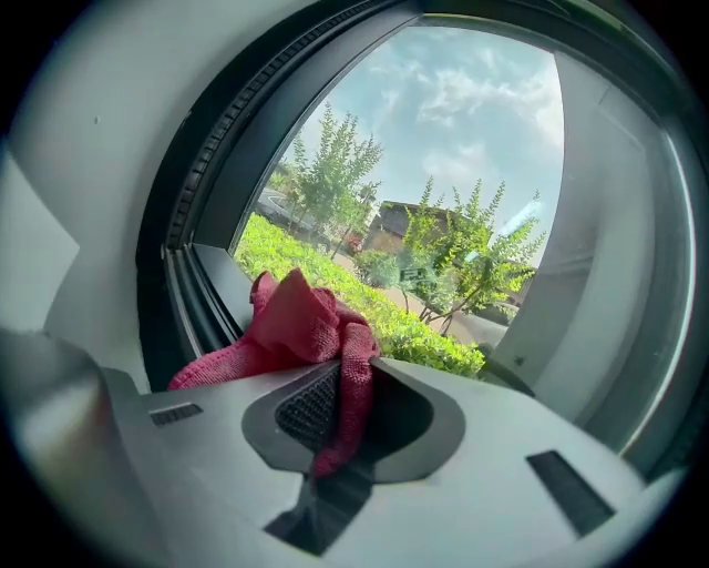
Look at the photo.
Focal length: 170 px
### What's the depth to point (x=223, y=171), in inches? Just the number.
5.9

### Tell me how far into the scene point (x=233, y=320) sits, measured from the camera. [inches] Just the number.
4.3

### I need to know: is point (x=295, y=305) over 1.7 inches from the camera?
Yes

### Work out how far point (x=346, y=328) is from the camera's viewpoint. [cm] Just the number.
10.8

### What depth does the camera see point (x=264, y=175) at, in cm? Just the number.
19.9

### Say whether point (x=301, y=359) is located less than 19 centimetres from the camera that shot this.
Yes

